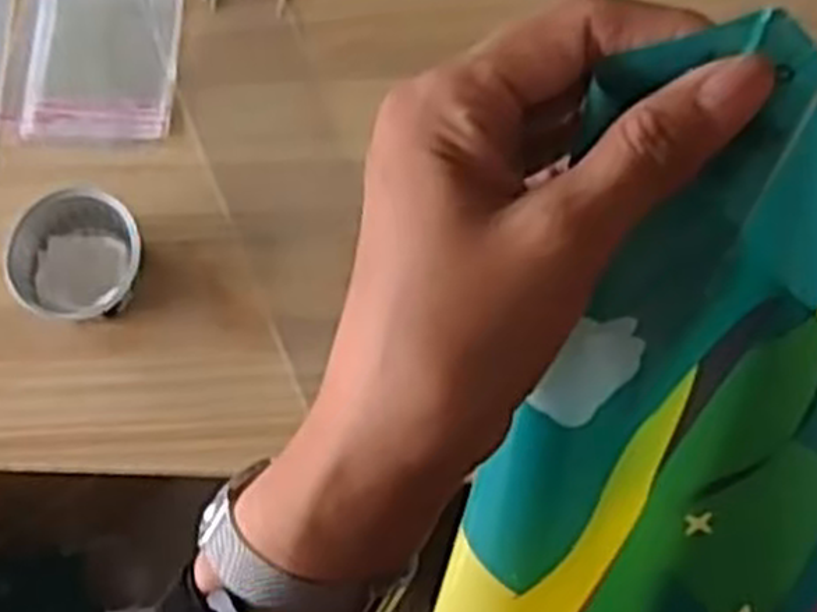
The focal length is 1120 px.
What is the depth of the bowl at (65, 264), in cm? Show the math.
Endpoints: (4, 255), (143, 255)
True size ≈ 8.6 cm
Apparent size = 143 − 4 = 139 px
Depth = focal length × true size ÷ apparent size = 1120 × 8.6 ÷ 139 = 69.3 cm
